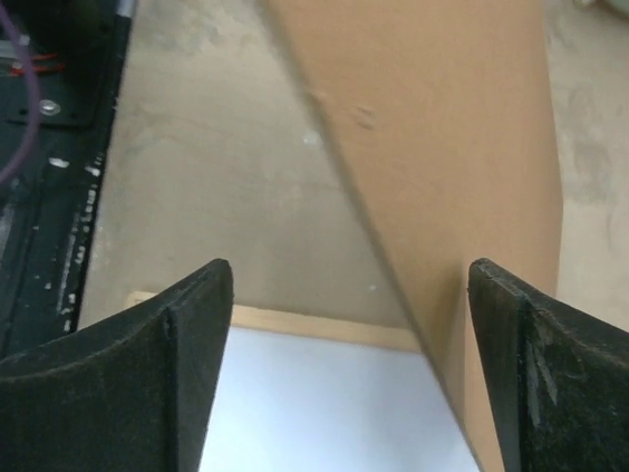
For the fingers to line up with the brown backing board seen at (410, 18), the hand should shift 1.5 cm right.
Counting only the direction the gripper points, the brown backing board seen at (410, 18) is ahead of the jaw tips by 3.4 cm.
